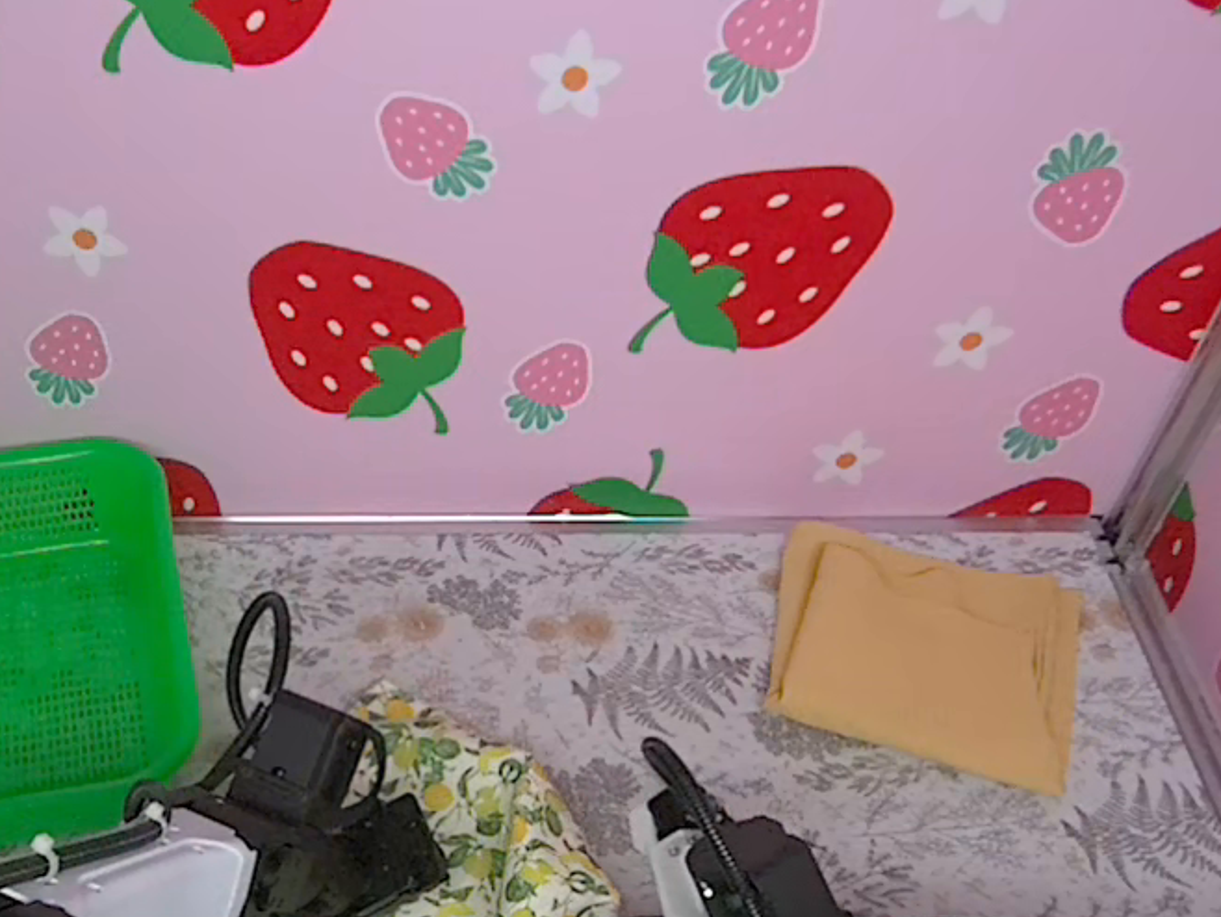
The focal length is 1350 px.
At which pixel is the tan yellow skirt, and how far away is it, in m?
(976, 669), 1.122 m
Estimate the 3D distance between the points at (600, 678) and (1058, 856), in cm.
37.4
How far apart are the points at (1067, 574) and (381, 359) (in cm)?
64.2
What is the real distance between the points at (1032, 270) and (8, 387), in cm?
84.9
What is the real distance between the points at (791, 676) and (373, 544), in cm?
38.3
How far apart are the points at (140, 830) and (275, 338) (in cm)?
60.2
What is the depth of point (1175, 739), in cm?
109.7
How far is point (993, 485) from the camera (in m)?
1.251
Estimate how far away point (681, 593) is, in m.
1.196
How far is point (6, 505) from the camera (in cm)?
118.6
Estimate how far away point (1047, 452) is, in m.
1.228
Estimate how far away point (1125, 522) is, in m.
1.261
